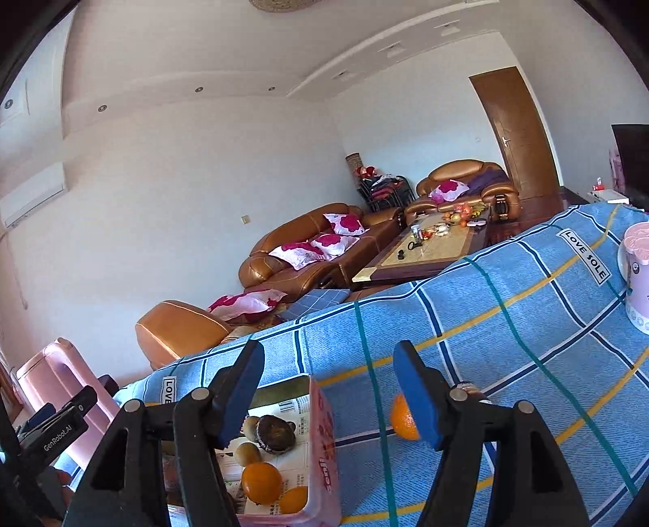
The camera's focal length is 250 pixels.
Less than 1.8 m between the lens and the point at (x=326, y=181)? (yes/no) No
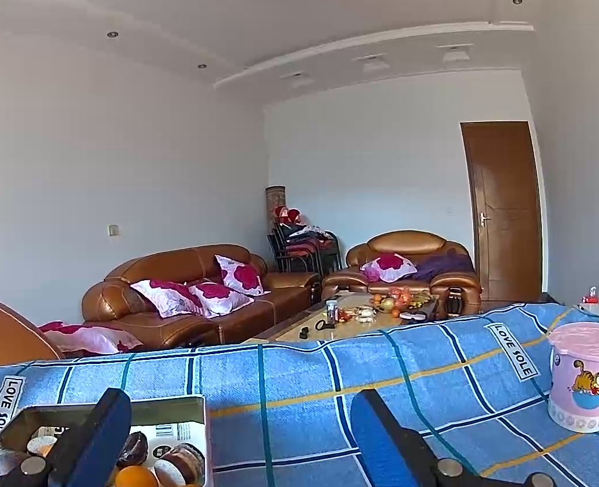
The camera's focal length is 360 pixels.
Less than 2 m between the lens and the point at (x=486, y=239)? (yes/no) No
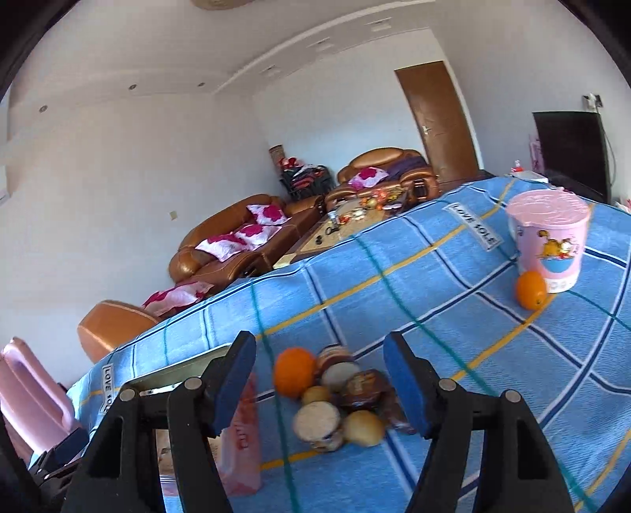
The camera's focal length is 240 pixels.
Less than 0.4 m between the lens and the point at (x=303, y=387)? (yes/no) Yes
